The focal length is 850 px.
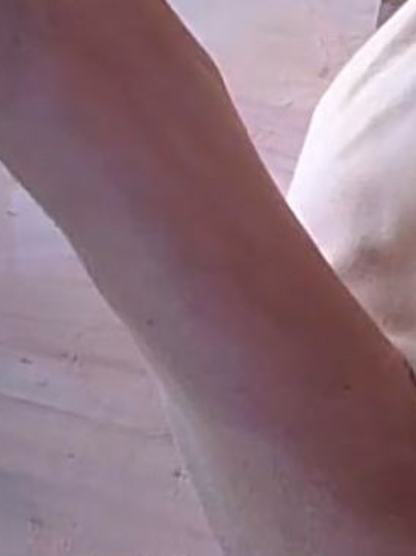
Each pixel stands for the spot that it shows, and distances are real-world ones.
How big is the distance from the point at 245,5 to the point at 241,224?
0.336 meters

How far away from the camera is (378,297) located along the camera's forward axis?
0.933 ft

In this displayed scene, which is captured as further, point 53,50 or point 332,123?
point 332,123

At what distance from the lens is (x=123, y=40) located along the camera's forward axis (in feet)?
0.752

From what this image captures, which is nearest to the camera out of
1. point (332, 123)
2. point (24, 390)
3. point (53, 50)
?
point (53, 50)

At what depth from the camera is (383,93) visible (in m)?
0.296

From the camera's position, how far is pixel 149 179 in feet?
0.754

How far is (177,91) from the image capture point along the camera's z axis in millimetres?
235

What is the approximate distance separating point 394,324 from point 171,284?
0.276 ft

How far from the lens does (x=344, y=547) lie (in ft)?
0.755

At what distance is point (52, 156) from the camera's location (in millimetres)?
229

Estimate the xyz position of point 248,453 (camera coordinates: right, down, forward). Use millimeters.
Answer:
(11, 49, 238)

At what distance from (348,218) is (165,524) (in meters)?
0.170

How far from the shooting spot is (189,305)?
0.235 m

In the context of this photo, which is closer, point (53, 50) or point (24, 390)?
point (53, 50)

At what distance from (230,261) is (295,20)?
33.9cm

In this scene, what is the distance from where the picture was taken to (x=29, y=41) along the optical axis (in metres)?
0.217

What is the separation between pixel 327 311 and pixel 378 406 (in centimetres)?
3.0

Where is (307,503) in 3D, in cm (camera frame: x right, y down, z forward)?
(2.7, 6.1, 23.4)

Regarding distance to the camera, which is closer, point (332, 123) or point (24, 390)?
point (332, 123)

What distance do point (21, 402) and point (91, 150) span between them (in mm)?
206

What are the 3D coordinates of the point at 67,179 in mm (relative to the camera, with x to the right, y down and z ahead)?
(-39, -27, 232)

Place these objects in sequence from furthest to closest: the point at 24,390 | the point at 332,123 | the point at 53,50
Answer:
the point at 24,390 > the point at 332,123 > the point at 53,50
